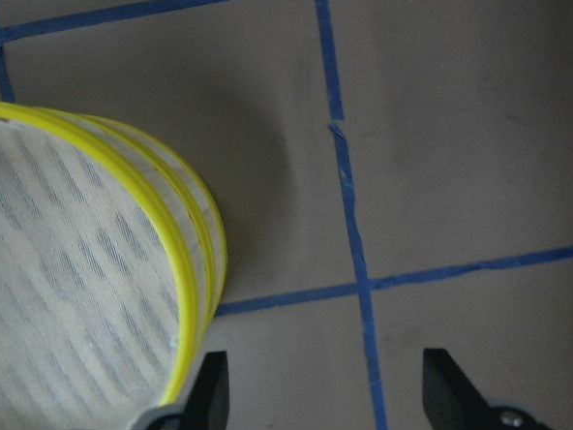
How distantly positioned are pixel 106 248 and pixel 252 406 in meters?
0.195

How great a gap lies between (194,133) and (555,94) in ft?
0.893

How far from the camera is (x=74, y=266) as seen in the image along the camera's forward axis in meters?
0.270

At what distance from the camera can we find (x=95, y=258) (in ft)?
0.883

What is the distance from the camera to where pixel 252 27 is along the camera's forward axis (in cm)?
32.7

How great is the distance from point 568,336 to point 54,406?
1.265ft

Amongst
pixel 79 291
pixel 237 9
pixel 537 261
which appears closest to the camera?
pixel 79 291

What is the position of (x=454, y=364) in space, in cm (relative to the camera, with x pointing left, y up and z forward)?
(-5.2, -4.6, 13.9)

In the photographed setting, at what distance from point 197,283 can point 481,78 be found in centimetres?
25.2

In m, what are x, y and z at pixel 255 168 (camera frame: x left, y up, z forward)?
(0.024, 0.036, 0.344)

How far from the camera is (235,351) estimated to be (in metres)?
0.370

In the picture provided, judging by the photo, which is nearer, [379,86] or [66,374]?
[66,374]

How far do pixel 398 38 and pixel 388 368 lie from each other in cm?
26.0

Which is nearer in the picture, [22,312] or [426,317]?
[22,312]

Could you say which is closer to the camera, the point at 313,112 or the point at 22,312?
the point at 22,312

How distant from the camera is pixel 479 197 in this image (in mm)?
347

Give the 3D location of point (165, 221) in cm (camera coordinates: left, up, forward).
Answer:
(6.2, -0.3, 22.9)

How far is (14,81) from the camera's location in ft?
1.100

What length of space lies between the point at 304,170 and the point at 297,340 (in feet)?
0.453

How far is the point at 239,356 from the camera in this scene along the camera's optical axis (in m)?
0.371

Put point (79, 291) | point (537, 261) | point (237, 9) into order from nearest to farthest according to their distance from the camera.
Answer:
point (79, 291)
point (237, 9)
point (537, 261)

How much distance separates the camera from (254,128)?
33.9 cm

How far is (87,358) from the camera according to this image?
280 mm
